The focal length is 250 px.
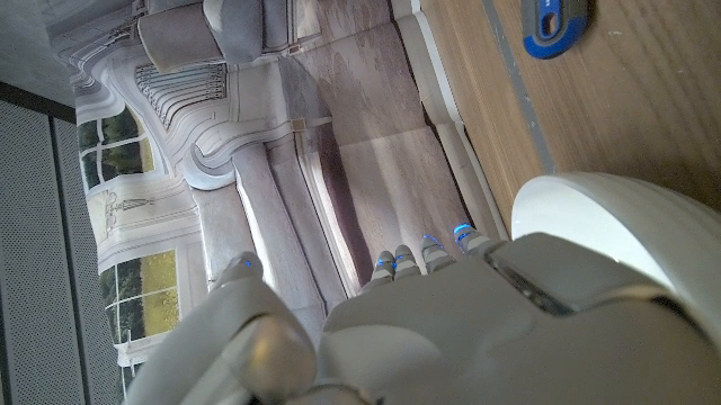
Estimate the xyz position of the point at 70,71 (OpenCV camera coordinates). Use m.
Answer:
(-0.764, -0.347, 0.655)

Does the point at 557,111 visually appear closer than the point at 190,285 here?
Yes

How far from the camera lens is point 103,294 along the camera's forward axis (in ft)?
1.833

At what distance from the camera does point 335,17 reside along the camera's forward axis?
497 mm

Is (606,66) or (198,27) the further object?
(198,27)

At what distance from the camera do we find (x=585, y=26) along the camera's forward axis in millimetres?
161

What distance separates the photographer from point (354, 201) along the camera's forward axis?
38.5 centimetres

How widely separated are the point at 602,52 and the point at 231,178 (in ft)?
1.650

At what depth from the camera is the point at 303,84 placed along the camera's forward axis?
0.481m

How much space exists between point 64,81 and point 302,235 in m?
0.897

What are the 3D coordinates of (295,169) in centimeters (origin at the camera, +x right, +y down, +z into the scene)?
(-10.8, -6.9, 40.8)

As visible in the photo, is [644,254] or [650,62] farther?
[650,62]

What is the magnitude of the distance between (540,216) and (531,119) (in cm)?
13.4

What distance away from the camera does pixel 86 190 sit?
60.8 cm

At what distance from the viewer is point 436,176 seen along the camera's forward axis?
39.9 cm

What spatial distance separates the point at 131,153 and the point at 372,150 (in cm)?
61.1

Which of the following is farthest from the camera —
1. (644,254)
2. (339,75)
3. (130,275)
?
(130,275)

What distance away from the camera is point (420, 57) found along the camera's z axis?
1.526 feet

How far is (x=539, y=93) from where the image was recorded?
0.728 ft

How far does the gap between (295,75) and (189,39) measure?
0.261 metres

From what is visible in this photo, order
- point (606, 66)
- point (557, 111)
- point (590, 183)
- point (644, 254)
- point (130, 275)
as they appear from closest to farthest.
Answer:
point (644, 254)
point (590, 183)
point (606, 66)
point (557, 111)
point (130, 275)

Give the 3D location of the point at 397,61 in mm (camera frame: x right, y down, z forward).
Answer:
(67, -268, 473)

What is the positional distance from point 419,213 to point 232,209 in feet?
1.192
